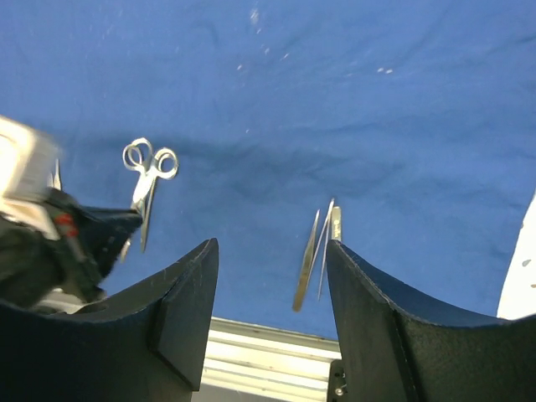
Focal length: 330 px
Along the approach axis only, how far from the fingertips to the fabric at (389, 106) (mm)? About 201 mm.
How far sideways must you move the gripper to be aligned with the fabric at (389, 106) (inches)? It comes to 4.5 in to the right.
